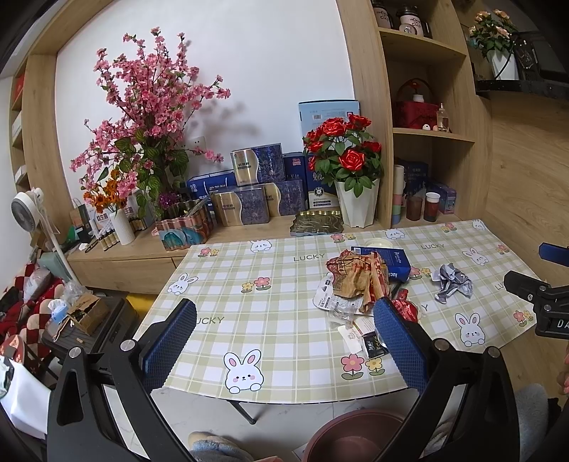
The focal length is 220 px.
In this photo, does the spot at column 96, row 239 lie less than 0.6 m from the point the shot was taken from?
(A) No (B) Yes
(A) No
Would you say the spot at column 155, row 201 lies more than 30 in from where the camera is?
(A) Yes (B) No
(A) Yes
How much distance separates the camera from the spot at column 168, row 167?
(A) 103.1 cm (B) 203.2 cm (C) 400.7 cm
(A) 103.1 cm
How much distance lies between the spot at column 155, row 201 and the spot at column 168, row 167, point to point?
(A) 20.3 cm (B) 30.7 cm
(A) 20.3 cm
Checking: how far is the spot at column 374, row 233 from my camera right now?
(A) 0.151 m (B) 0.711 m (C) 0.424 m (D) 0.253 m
(B) 0.711 m
